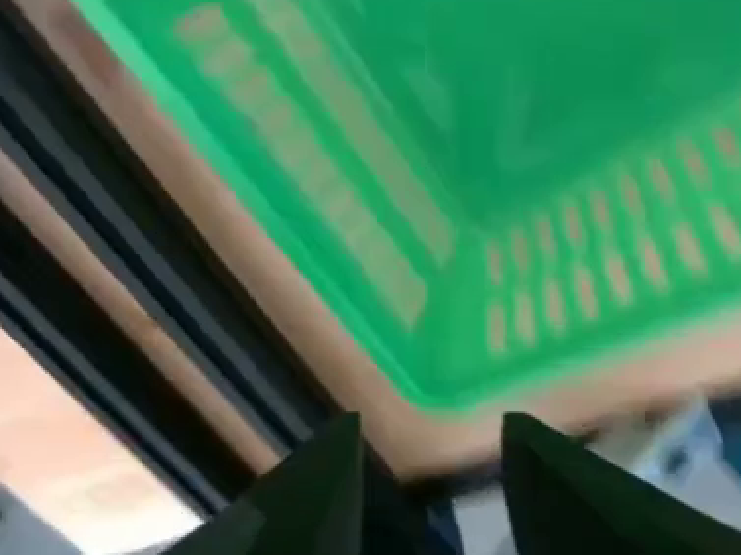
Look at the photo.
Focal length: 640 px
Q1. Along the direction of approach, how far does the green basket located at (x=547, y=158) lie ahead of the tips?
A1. about 8.1 centimeters

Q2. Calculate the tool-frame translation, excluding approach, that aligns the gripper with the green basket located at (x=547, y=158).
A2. 3.8 centimeters to the right, 4.0 centimeters up

